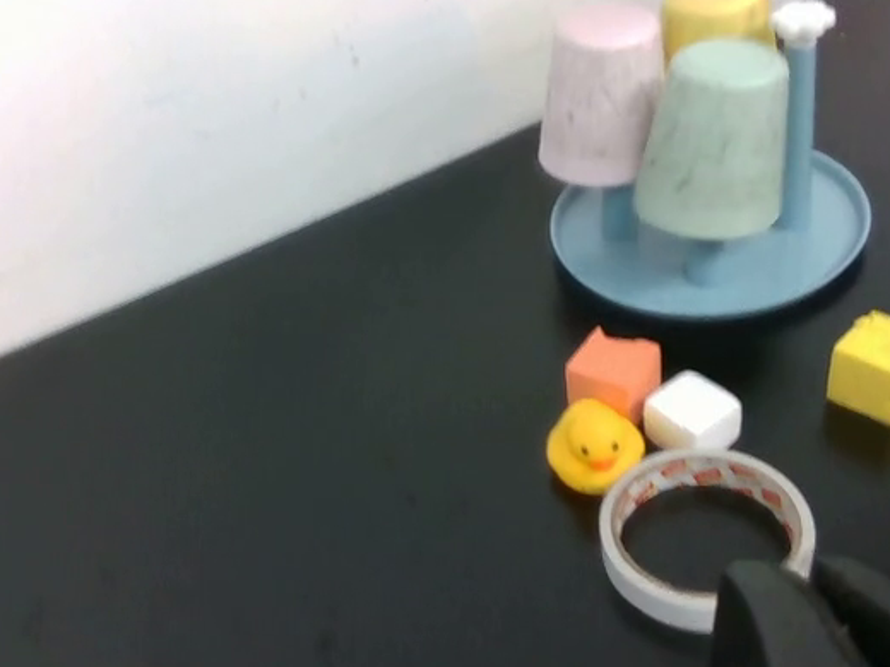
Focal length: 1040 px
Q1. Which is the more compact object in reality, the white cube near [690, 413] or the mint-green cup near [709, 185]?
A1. The white cube

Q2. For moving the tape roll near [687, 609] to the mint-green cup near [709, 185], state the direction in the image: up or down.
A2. Up

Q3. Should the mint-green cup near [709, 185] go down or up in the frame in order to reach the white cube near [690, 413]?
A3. Down

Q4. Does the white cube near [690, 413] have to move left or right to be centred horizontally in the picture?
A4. Left

